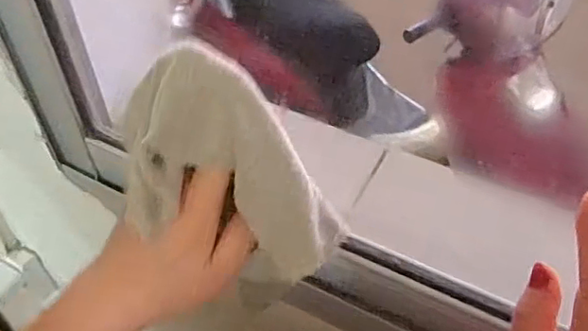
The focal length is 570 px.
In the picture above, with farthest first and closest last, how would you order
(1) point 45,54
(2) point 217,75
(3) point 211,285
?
(1) point 45,54
(3) point 211,285
(2) point 217,75

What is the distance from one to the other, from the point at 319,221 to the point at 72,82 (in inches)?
8.85

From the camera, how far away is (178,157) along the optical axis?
1.059ft

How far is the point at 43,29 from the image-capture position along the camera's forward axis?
400mm

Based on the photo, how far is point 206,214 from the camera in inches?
13.33

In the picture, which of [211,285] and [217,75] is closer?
[217,75]

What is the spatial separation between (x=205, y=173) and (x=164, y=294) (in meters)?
0.082

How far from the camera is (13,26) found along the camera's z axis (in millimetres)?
401

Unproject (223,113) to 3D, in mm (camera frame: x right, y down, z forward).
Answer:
(-40, -30, 324)

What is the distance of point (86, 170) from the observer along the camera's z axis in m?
0.497

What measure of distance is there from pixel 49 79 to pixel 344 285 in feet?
0.892

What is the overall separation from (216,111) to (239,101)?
0.046ft

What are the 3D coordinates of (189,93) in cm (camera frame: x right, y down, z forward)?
(-5.9, -4.1, 31.8)

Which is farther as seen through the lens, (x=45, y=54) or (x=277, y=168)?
(x=45, y=54)

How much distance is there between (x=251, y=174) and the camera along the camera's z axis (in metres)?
0.334

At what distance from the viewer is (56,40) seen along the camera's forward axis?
408 millimetres

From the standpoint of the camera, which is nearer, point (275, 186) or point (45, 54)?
point (275, 186)

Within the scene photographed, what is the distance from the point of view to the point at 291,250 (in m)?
0.347

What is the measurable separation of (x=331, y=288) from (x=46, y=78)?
26.9 centimetres

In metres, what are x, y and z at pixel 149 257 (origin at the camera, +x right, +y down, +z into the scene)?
(-0.086, 0.055, 0.336)

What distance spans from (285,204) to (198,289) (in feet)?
0.254

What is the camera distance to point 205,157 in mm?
328

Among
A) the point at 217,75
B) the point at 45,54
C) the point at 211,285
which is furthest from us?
the point at 45,54
